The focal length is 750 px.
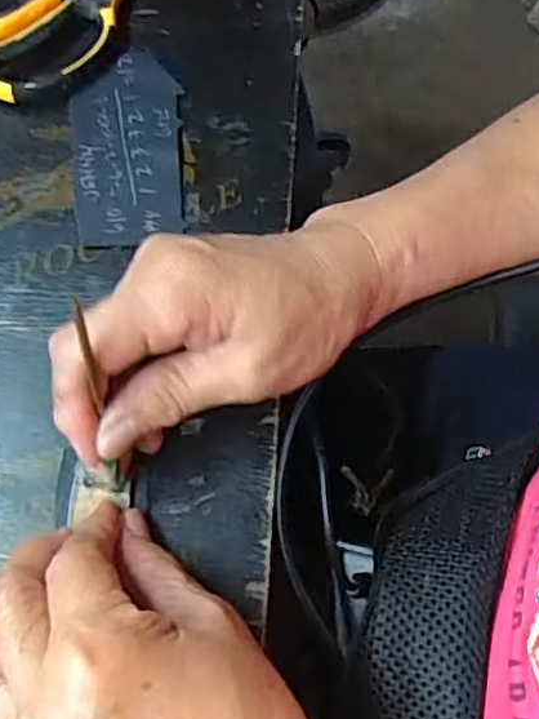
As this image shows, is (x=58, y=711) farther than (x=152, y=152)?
No

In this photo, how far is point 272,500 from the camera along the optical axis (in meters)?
0.298

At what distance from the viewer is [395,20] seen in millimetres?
1361

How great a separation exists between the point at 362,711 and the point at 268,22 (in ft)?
1.104

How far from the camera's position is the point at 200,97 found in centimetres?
37.2

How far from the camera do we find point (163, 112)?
0.365m

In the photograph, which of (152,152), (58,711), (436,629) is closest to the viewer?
(58,711)

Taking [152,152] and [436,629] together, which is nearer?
[436,629]

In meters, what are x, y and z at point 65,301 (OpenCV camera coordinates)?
(-0.089, -0.026, 0.328)

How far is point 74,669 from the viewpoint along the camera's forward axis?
7.99 inches

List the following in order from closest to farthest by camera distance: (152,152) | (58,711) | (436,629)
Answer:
1. (58,711)
2. (436,629)
3. (152,152)

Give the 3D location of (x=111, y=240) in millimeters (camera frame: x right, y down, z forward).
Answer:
(-71, -54, 338)

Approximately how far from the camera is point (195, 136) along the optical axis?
14.26 inches

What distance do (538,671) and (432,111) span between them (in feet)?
3.942

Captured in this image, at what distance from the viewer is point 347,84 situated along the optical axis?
1.293 m

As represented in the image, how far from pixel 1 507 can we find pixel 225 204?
16.4cm

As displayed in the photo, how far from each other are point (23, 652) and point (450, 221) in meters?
0.212

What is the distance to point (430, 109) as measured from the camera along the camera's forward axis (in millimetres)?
1302

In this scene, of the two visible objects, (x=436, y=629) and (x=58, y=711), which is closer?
(x=58, y=711)

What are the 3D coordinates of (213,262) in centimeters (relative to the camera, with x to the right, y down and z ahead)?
(-1.9, -3.3, 24.9)

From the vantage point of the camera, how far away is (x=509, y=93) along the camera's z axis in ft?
4.486

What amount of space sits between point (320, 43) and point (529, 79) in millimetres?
404

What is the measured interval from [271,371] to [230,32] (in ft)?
0.729
